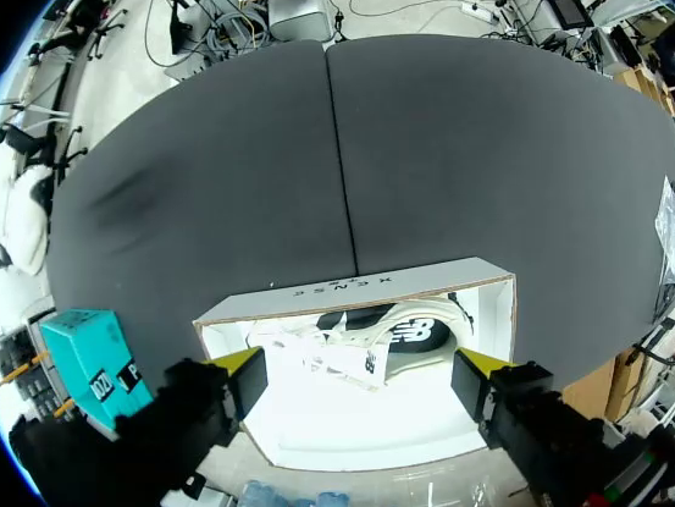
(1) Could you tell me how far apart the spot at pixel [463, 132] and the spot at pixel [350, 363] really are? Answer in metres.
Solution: 0.328 metres
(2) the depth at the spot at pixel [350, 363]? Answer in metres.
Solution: 0.248 metres
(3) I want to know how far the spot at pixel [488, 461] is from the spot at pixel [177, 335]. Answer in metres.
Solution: 0.653 metres
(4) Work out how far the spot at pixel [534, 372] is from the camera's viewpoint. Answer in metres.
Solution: 0.059 metres
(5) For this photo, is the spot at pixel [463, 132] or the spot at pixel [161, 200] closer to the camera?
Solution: The spot at pixel [463, 132]
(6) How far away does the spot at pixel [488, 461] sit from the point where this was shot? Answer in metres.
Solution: 0.308 metres
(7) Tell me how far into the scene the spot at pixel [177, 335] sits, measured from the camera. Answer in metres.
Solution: 0.406 metres
